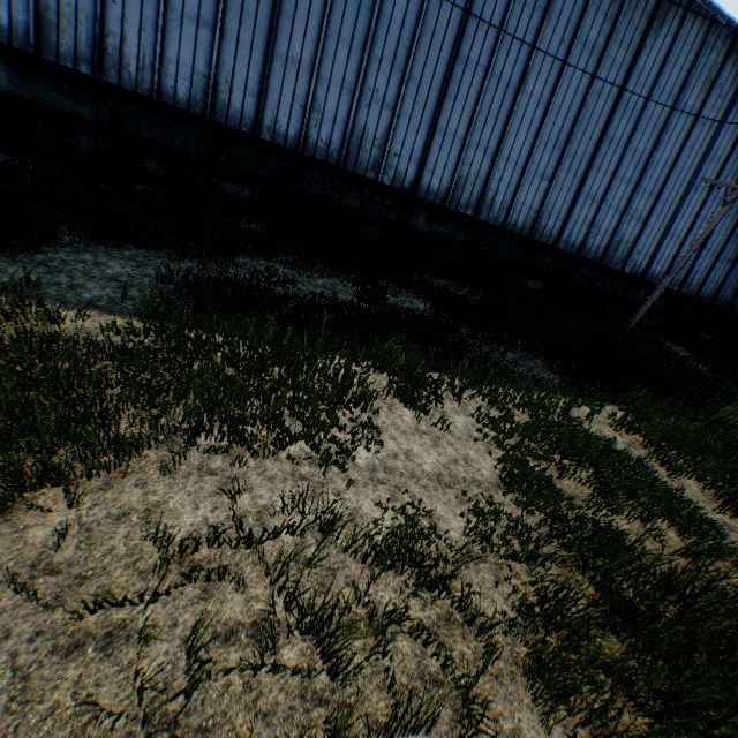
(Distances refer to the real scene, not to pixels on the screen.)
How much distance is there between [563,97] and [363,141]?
8108 mm

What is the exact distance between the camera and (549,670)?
330cm

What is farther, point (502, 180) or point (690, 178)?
point (690, 178)

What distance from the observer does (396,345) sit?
7543mm

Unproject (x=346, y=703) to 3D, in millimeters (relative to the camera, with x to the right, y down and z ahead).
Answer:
(-168, 2496, 2750)

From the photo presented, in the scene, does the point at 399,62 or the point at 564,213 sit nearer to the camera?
the point at 399,62

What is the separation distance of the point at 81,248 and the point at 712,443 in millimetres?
14300

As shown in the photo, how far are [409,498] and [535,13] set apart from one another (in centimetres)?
1702

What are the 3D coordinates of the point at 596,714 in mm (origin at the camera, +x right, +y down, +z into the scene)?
(2022, 3066, 3275)

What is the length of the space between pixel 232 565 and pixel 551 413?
6.84 meters

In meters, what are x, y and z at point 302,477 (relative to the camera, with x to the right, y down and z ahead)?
(-0.77, 1.27, 4.30)

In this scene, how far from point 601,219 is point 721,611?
17133 mm

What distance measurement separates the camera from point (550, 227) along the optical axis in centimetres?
1612

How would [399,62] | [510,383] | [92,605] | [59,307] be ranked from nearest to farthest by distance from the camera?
[92,605]
[59,307]
[510,383]
[399,62]

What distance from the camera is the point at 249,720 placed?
8.23 feet

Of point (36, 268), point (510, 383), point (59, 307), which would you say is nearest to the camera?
point (59, 307)

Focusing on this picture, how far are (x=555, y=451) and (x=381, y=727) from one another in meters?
5.13

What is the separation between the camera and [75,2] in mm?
9805

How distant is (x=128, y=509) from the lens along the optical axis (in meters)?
3.37

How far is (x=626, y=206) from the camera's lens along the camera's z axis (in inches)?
657

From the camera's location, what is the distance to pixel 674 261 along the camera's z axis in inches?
731

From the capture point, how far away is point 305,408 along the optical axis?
5223mm

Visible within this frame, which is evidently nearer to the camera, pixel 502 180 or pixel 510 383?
pixel 510 383
